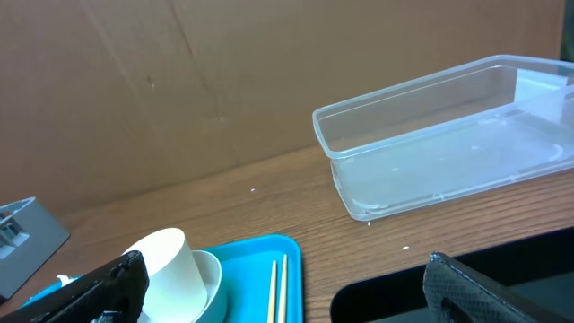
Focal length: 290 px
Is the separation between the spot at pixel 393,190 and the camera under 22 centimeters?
no

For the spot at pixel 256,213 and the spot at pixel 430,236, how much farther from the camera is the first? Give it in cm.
15.1 centimeters

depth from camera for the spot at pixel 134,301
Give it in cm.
8.8 centimeters

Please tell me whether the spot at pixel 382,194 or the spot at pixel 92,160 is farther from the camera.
the spot at pixel 92,160

